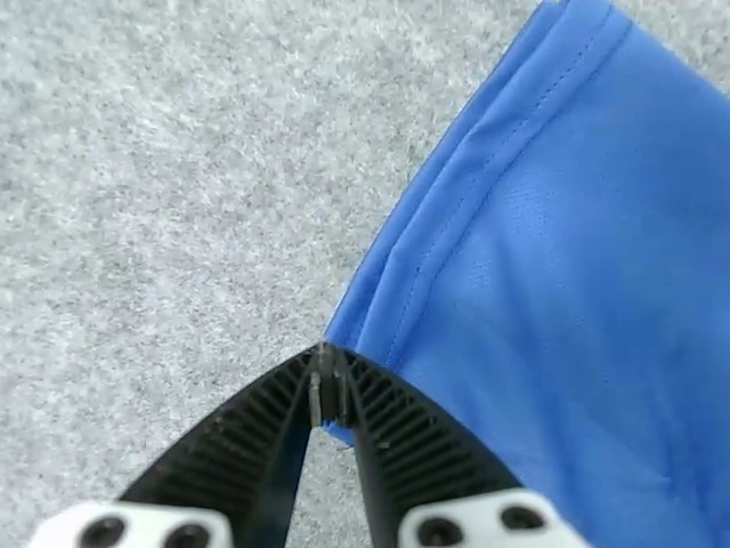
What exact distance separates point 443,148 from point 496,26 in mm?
41

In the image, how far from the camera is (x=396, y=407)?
4.10 inches

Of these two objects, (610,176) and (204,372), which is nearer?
(610,176)

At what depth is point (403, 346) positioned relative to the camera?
164 millimetres

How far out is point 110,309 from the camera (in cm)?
17.7

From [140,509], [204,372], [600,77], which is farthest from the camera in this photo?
[204,372]

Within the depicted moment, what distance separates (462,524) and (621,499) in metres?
0.12

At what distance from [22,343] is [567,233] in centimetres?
18.4

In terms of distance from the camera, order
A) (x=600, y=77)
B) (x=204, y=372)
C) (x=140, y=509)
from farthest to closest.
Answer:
(x=204, y=372) → (x=600, y=77) → (x=140, y=509)

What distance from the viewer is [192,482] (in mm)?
84

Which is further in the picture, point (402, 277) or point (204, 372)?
point (204, 372)

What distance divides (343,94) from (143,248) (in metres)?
0.08

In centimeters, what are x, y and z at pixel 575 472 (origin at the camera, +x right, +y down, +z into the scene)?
(7.1, 6.4, 16.6)

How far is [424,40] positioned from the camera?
0.526 ft

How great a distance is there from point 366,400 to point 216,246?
88mm

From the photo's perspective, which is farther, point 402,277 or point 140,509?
point 402,277

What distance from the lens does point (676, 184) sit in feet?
0.51

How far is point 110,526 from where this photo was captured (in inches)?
2.86

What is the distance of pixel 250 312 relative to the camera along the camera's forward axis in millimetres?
176

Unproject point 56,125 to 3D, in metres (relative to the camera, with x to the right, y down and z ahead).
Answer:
(-0.095, -0.046, 0.168)

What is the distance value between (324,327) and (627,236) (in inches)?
3.90

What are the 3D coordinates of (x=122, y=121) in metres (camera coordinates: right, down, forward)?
(-0.074, -0.047, 0.167)

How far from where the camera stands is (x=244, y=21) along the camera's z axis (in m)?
0.16
